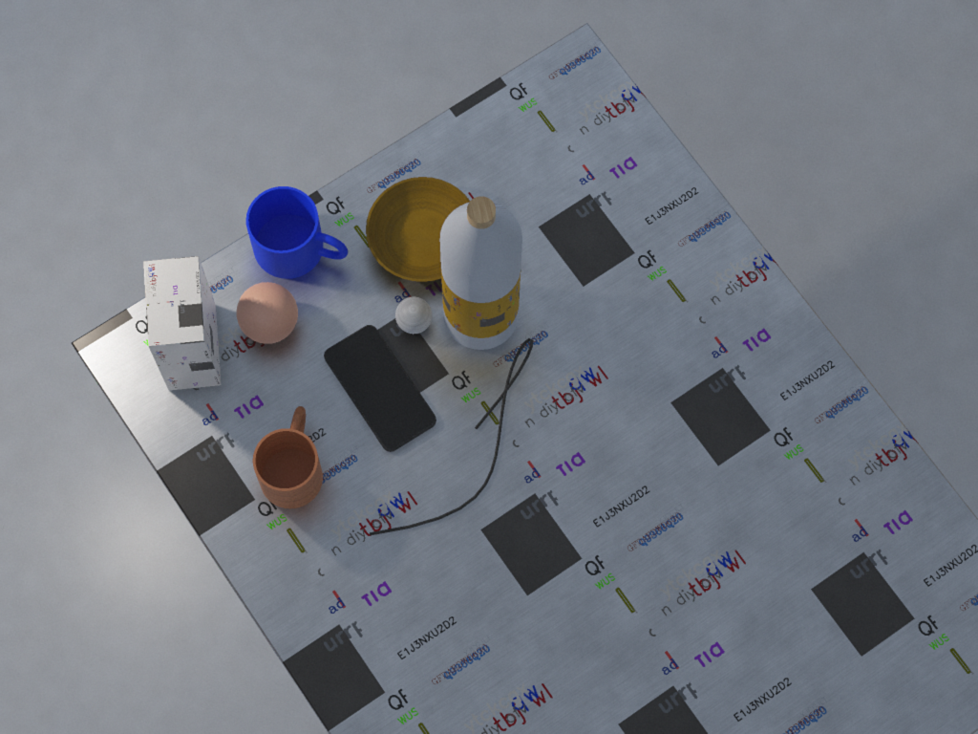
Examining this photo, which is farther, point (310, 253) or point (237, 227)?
point (237, 227)

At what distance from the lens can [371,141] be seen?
10.294 ft

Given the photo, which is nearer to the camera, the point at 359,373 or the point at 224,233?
the point at 359,373

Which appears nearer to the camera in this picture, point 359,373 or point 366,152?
point 359,373

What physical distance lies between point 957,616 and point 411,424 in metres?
0.65

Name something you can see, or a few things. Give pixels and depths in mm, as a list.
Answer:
- bowl (412,226): 2432 mm
- mug (288,464): 2336 mm

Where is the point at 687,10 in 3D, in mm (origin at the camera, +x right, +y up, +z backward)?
(311, 559, -3213)

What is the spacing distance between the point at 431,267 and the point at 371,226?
85 mm

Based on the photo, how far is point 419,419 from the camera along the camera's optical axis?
2.35 metres

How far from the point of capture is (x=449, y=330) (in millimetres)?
2382

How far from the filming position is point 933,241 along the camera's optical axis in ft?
10.13

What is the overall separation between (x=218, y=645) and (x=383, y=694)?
684mm

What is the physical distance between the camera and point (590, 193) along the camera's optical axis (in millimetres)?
2451

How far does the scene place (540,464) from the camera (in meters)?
2.34

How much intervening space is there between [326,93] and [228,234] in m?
0.28

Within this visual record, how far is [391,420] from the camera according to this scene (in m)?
2.35

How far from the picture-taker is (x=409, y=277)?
2.38 meters

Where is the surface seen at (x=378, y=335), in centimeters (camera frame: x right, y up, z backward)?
(-12.8, 3.6, -238.3)
